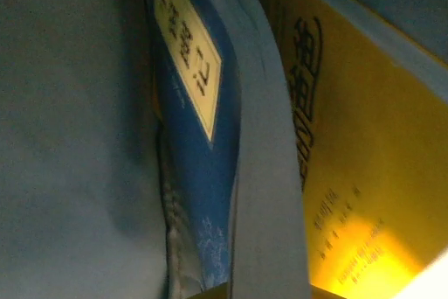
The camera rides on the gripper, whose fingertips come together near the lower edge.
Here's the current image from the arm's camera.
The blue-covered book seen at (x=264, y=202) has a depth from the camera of 6.9 cm.
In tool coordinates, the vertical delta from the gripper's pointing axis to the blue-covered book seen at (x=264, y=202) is 3.6 cm up.
